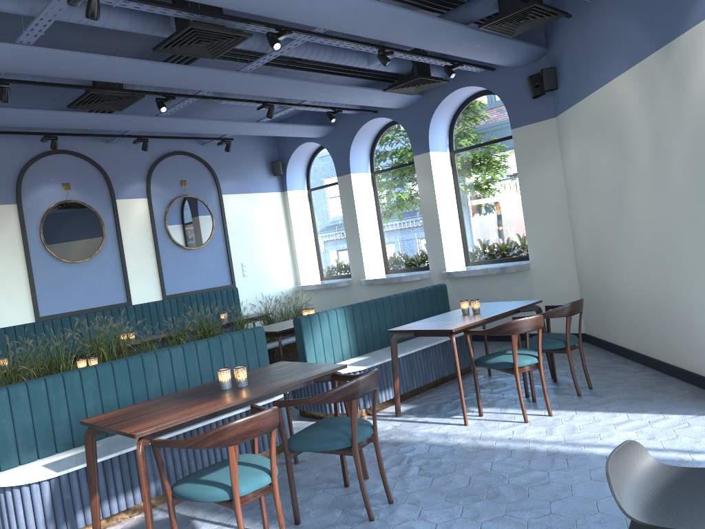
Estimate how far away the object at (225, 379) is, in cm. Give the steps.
Opposite edges: (223, 367), (227, 389)
Real span ≈ 13.3 cm
Apparent span = √((227 - 223)² + (389 - 367)²) = 22 px
Focal length ≈ 610 px
Distance from the camera = focal length × real span / apparent span = 610 × 13.3 / 22 = 368.8 cm
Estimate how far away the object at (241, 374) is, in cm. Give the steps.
Opposite edges: (239, 366), (243, 386)
Real span ≈ 13.0 cm
Apparent span = √((243 - 239)² + (386 - 366)²) = 20 px
Distance from the camera = focal length × real span / apparent span = 610 × 13.0 / 20 = 396.5 cm
